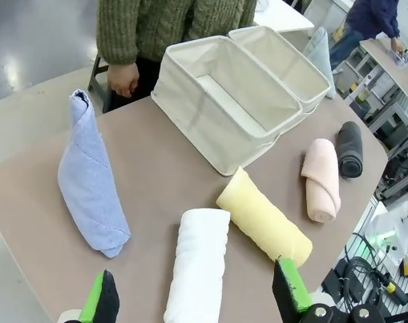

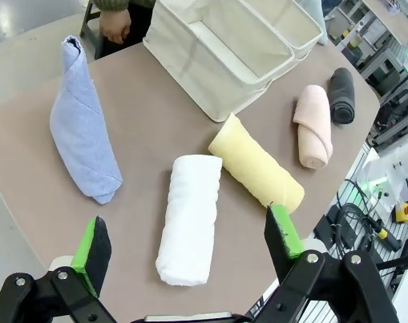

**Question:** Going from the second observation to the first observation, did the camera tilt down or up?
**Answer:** Up

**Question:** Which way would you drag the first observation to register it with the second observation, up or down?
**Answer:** Up

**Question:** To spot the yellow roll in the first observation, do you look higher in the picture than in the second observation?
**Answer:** No

